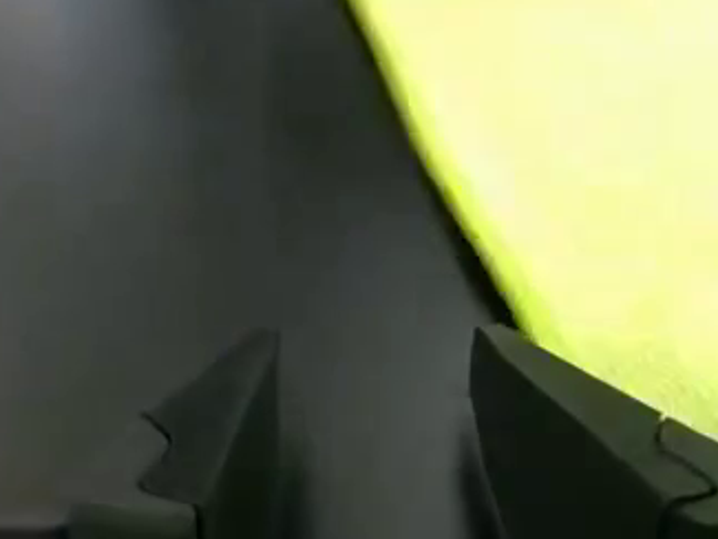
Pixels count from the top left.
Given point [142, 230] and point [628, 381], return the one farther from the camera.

My answer is point [142, 230].

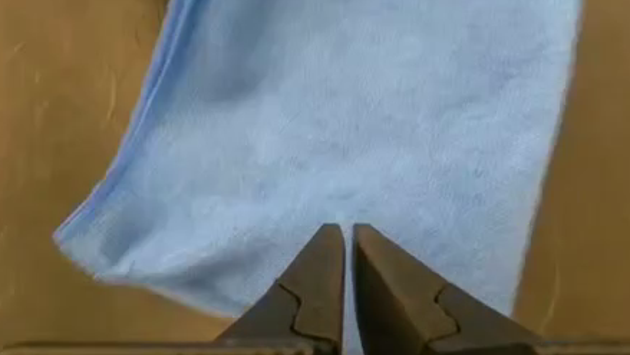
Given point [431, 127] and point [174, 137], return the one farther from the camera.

My answer is point [174, 137].

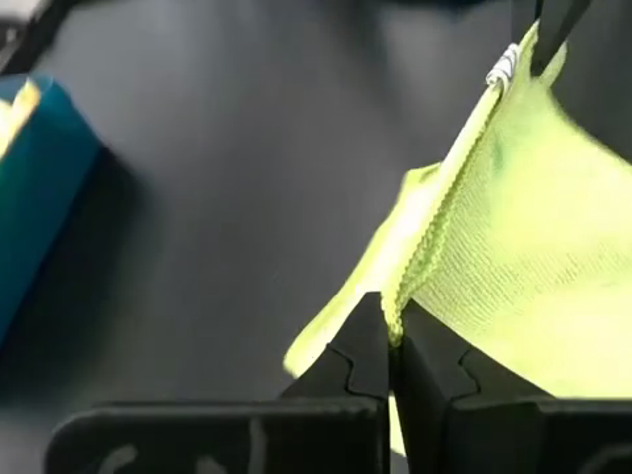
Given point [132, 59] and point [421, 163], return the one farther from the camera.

My answer is point [132, 59].

